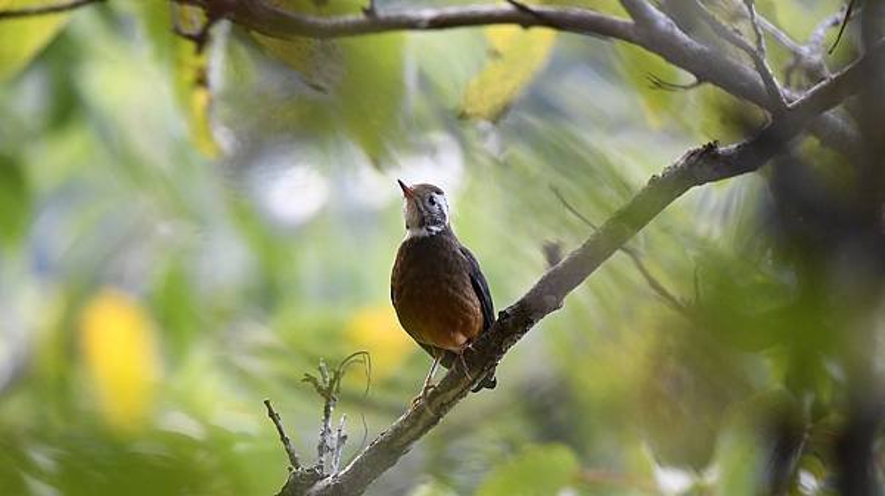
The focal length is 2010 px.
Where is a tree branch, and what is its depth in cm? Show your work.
Pixel: (283, 436)
Edge pixels: (266, 400), (298, 468)
Size in the image = sqrt((298 - 266)**2 + (468 - 400)**2) = 75 px
True size ~ 5.3 cm
Distance from the camera = focal length * true size / size in the image = 2010 * 5.3 / 75 = 142.0 cm
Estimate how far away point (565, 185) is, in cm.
126.7
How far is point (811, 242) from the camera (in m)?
0.978
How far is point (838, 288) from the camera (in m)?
0.962
